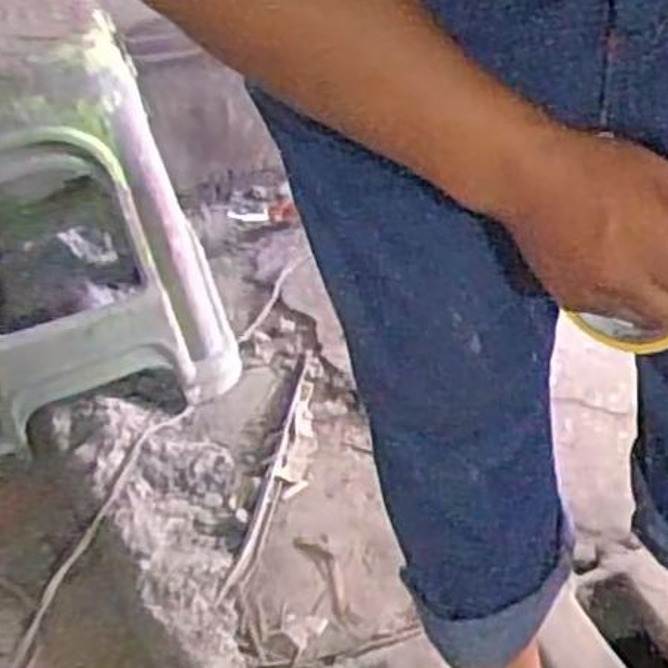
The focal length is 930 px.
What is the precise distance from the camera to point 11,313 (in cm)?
119.0

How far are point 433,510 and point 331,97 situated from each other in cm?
27.8

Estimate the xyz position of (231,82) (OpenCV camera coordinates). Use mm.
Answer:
(-189, -466, 1710)

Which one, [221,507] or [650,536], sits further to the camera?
[221,507]

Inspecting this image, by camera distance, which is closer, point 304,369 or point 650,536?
point 650,536

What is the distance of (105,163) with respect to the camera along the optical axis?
1094mm

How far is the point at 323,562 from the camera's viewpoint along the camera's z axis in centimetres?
106.2

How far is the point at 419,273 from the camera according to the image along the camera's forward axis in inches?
21.29

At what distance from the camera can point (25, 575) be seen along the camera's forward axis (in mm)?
1073

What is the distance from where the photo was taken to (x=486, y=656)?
71.0 centimetres

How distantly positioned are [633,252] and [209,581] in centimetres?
71.2

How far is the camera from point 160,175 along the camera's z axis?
3.813 feet

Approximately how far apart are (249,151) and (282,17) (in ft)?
4.225

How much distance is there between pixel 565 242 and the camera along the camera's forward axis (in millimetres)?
435

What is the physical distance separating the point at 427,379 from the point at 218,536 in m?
0.604

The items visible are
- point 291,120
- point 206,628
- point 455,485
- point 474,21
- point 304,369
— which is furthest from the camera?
point 304,369

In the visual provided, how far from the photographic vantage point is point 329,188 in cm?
55.2

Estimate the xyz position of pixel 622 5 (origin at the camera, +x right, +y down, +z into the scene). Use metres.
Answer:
(0.148, -0.169, 0.469)

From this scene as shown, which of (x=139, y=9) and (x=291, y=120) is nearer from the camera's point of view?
(x=291, y=120)

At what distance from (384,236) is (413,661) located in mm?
542

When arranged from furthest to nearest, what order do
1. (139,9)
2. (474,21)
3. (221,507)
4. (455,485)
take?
(139,9) > (221,507) > (455,485) > (474,21)

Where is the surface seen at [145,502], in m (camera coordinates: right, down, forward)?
(-0.220, 0.197, 1.102)

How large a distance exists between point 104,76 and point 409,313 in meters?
0.677
